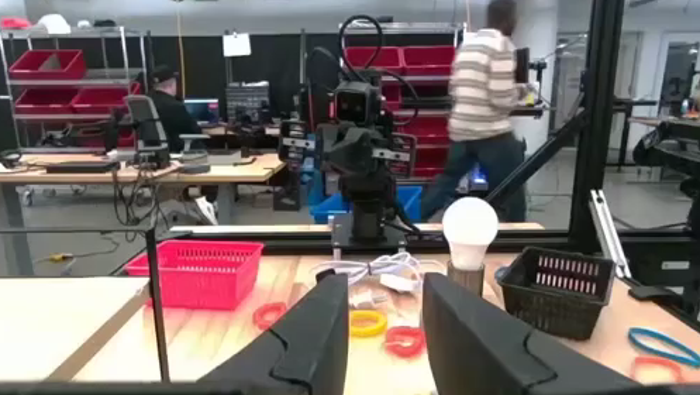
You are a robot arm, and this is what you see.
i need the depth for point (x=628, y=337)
498 millimeters.

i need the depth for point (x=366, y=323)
533 millimeters.

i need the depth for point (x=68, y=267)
3050 millimeters.

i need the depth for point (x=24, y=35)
4507 millimeters.

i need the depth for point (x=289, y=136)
629 millimeters.

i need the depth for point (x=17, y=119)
4433 millimeters.

